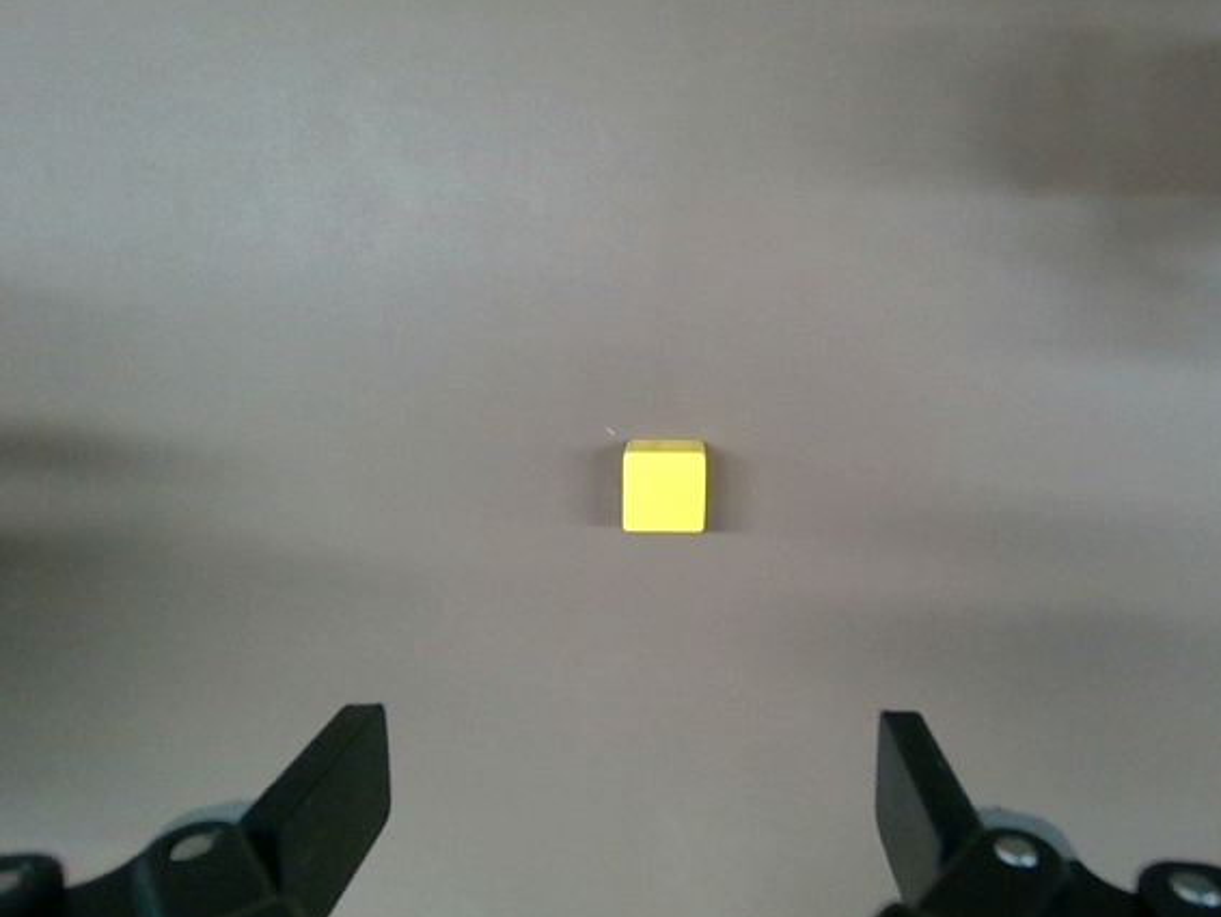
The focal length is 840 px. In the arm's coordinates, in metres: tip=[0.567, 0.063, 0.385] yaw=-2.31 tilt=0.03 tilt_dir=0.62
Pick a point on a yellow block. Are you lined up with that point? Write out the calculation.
Yellow block: at (663, 469)
Going straight down, the gripper lands at: (691, 466)
Error right in the picture ≈ -0.017 m
Error up in the picture ≈ -0.002 m
Picture right, in the arm's axes = (cos(yaw), sin(yaw)) = (cos(-2.31), sin(-2.31)) = (-0.674, -0.739)
Picture up, in the arm's axes = (-sin(yaw), cos(yaw)) = (0.739, -0.674)
Move = error right × picture right + error up × picture up = -0.017 × (-0.674, -0.739) + (-0.002) × (0.739, -0.674) = (0.010, 0.014) m
Target = tip + move = (0.567, 0.063) + (0.010, 0.014) = (0.577, 0.077) m
Distance to move = √(0.010² + 0.014²) = 0.017 m
Lined up (within 0.02 m)? 0.017 < 0.02, so yes
